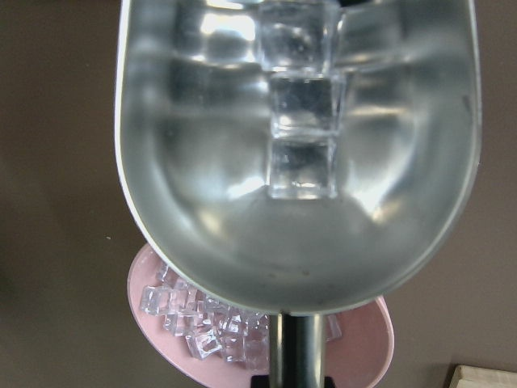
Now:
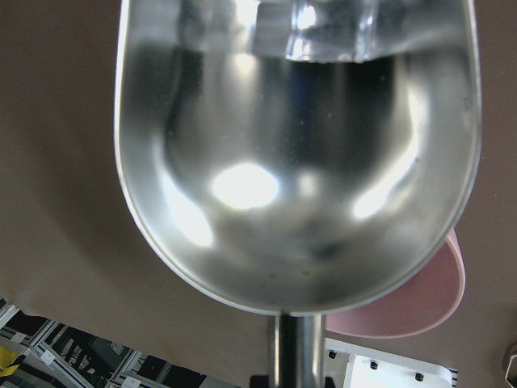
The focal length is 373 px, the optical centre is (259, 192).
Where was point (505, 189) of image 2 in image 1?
hidden
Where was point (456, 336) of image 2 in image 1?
out of view
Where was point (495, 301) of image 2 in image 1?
[410, 362]
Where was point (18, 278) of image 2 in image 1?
out of view
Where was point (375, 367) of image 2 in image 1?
out of view
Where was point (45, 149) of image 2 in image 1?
out of view
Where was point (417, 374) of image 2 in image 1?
out of view
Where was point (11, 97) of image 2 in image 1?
out of view
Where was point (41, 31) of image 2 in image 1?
out of view
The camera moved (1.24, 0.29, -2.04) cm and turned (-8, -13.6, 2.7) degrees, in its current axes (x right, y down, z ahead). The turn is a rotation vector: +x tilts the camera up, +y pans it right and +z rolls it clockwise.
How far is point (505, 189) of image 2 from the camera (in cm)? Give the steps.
Match in image 1: hidden, so can't triangulate
Depth by eye ≈ 30.0 cm
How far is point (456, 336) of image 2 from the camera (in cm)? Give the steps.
Match in image 1: out of view, so can't triangulate
Depth by eye ≈ 44.6 cm
